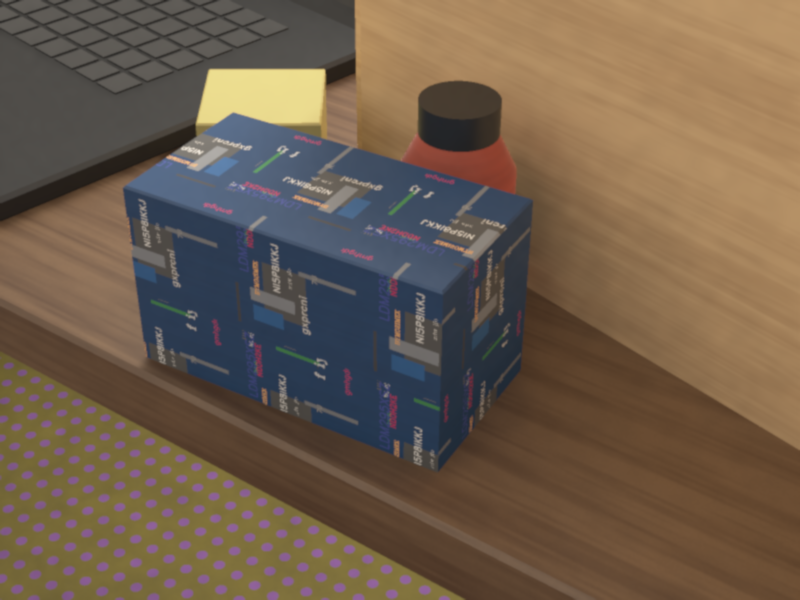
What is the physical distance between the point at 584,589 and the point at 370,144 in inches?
9.66

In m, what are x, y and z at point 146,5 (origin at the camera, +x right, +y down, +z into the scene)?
(-0.141, -0.164, 0.735)

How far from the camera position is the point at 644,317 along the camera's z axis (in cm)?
49.0

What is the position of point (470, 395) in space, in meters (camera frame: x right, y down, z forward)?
(0.024, 0.033, 0.451)

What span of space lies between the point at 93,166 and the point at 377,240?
218 mm

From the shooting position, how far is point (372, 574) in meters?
1.520

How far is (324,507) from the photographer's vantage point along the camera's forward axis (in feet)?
1.512

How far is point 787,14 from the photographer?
0.392 meters

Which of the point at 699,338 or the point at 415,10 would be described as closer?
the point at 699,338

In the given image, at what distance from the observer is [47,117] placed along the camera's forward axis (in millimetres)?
627

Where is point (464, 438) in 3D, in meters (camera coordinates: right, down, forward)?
(0.022, 0.048, 0.459)

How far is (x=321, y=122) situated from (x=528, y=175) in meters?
0.093

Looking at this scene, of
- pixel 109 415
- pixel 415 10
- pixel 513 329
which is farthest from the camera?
pixel 109 415

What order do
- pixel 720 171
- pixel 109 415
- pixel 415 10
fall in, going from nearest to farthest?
pixel 720 171
pixel 415 10
pixel 109 415

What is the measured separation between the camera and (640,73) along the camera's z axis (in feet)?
1.461

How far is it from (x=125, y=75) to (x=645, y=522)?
368 mm

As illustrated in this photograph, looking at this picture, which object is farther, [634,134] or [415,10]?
[415,10]

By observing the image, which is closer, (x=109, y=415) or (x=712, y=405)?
(x=712, y=405)

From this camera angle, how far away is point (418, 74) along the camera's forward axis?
53.6cm

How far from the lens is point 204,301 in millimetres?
462

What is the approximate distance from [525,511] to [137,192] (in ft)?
0.555

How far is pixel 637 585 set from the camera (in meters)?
0.407

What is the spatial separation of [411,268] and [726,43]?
121 millimetres
